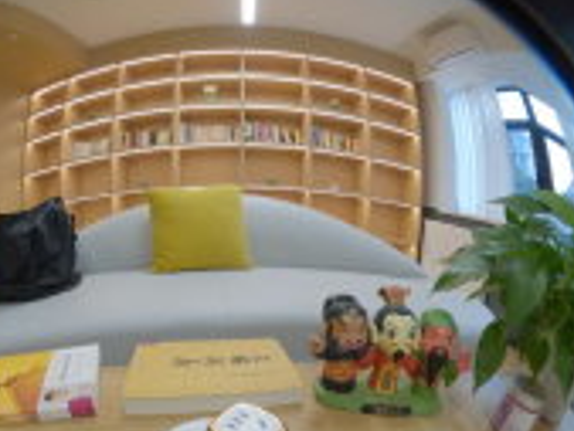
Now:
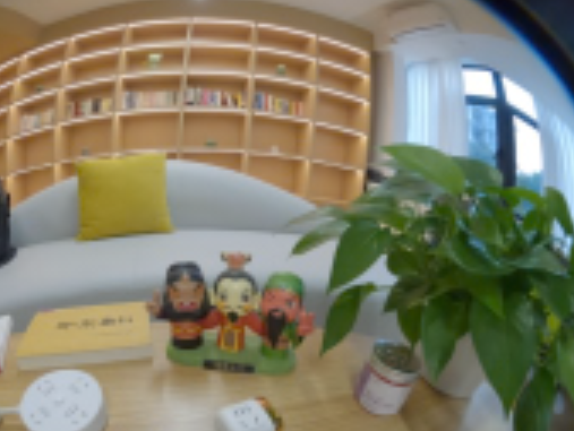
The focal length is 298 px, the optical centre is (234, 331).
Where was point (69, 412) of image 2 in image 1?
out of view
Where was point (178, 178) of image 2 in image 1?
[255, 212]
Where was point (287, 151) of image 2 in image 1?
[345, 188]
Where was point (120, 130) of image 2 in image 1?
[179, 164]
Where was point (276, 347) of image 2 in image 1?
[431, 387]
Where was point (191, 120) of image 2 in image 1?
[252, 156]
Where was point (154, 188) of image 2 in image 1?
[232, 222]
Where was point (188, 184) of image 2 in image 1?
[265, 220]
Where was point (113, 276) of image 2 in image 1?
[205, 311]
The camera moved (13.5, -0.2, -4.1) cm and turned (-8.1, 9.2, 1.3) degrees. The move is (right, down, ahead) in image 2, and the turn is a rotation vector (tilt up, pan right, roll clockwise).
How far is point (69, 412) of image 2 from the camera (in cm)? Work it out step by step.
In image 1: out of view, so can't triangulate
Estimated depth ~ 26.2 cm
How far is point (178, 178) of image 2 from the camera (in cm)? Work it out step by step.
In image 1: (255, 212)
Lens distortion: too large to triangulate
Estimated depth ~ 118.0 cm
